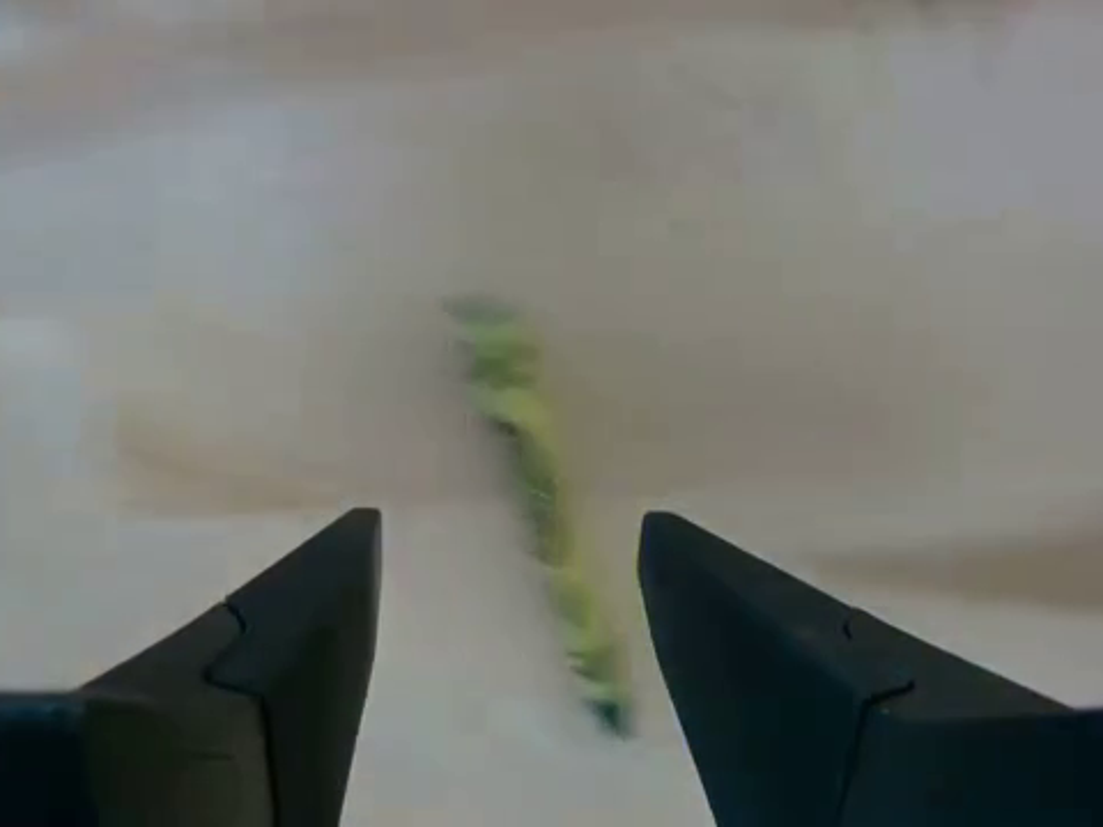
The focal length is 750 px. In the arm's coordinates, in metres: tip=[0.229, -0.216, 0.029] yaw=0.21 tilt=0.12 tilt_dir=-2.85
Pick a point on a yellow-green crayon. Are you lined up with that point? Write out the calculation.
Yellow-green crayon: pixel (534, 497)
Going straight down, the gripper lands at: (528, 459)
Offset right in the picture ~ 0.001 m
Offset up in the picture ~ -0.007 m
Picture right, in the arm's axes = (cos(yaw), sin(yaw)) = (cos(0.21), sin(0.21)) = (0.978, 0.208)
Picture up, in the arm's axes = (-sin(yaw), cos(yaw)) = (-0.208, 0.978)
Move = offset right * picture right + offset up * picture up = 0.001 * (0.978, 0.208) + (-0.007) * (-0.208, 0.978) = (0.002, -0.007) m
Target = tip + move = (0.229, -0.216) + (0.002, -0.007) = (0.231, -0.223) m
Length of the move = sqrt(0.002**2 + (-0.007)**2) = 0.007 m
Lined up (within 0.02 m)? 0.007 < 0.02, so yes
